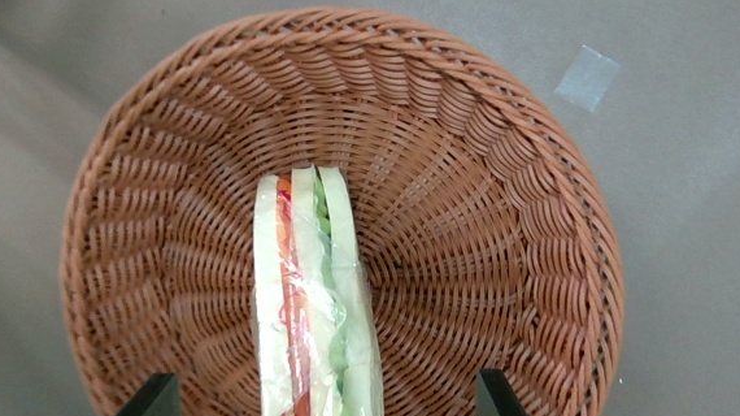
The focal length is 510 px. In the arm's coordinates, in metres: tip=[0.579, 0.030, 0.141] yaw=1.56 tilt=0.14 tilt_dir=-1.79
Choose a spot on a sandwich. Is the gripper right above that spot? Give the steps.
Sandwich: pixel (313, 337)
Going straight down, the gripper lands at: (357, 283)
Gap right in the picture ~ -0.017 m
Gap up in the picture ~ -0.018 m
Picture right, in the arm's axes = (cos(yaw), sin(yaw)) = (cos(1.56), sin(1.56)) = (0.011, 1.000)
Picture up, in the arm's axes = (-sin(yaw), cos(yaw)) = (-1.000, 0.011)
Move = gap right * picture right + gap up * picture up = -0.017 * (0.011, 1.000) + (-0.018) * (-1.000, 0.011) = (0.018, -0.017) m
Target = tip + move = (0.579, 0.030) + (0.018, -0.017) = (0.597, 0.013) m
Length of the move = sqrt(0.018**2 + (-0.017)**2) = 0.025 m
Lined up (within 0.02 m)? 0.025 >= 0.02, so no
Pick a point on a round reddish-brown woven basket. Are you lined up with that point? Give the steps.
Round reddish-brown woven basket: pixel (488, 200)
Going straight down, the gripper lands at: (357, 283)
Gap right in the picture ~ 0.066 m
Gap up in the picture ~ 0.031 m
Picture right, in the arm's axes = (cos(yaw), sin(yaw)) = (cos(1.56), sin(1.56)) = (0.011, 1.000)
Picture up, in the arm's axes = (-sin(yaw), cos(yaw)) = (-1.000, 0.011)
Move = gap right * picture right + gap up * picture up = 0.066 * (0.011, 1.000) + 0.031 * (-1.000, 0.011) = (-0.030, 0.066) m
Target = tip + move = (0.579, 0.030) + (-0.030, 0.066) = (0.549, 0.096) m
Length of the move = sqrt((-0.030)**2 + 0.066**2) = 0.072 m
Lined up (within 0.02 m)? 0.072 >= 0.02, so no
